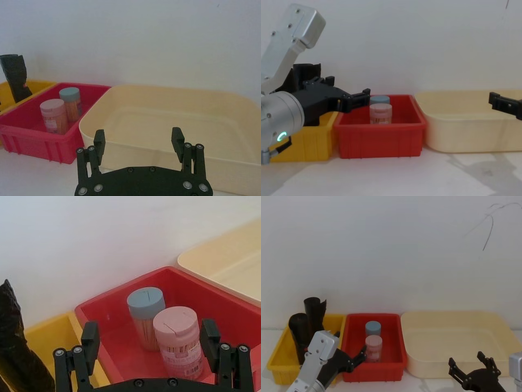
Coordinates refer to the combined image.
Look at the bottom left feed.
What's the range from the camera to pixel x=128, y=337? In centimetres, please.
About 39.6 cm.
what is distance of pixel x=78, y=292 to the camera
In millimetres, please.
It's about 395 mm away.
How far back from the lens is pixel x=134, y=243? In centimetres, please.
It's roughly 40.6 cm from the lens.
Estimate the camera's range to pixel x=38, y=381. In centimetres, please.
About 30.0 cm from the camera.
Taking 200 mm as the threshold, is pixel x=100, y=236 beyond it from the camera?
yes
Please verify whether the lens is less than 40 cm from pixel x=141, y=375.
yes
